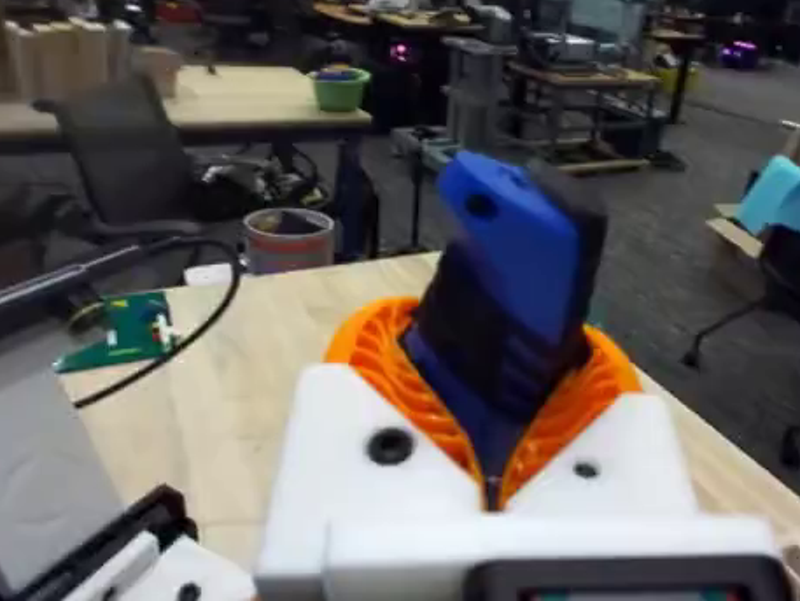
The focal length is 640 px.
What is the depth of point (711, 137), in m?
6.47
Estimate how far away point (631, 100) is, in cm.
539.7
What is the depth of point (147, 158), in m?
1.70
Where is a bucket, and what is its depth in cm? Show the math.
Pixel: (289, 233)
Edges: (245, 241), (335, 241)
Size in pixels = 335 - 245 = 90 px
True size ≈ 14.9 cm
Distance = focal length * true size / size in pixels = 640 * 14.9 / 90 = 106.0 cm
